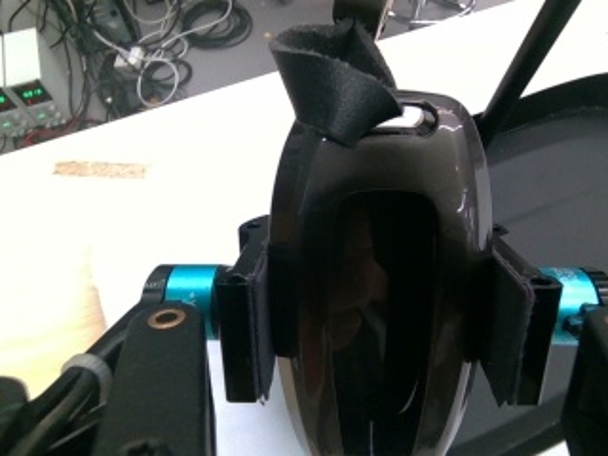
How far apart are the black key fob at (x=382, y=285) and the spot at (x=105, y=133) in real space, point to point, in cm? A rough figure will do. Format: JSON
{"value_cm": 28}
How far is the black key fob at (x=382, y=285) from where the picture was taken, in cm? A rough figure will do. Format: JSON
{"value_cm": 8}
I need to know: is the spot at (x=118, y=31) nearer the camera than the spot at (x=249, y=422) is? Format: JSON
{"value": false}
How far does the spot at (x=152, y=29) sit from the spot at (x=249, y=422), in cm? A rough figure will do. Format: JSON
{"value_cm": 137}
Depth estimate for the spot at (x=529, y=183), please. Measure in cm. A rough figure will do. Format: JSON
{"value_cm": 24}
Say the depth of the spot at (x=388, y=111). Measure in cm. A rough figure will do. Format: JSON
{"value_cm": 7}
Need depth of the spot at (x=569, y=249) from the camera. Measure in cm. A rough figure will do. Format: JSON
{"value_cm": 22}
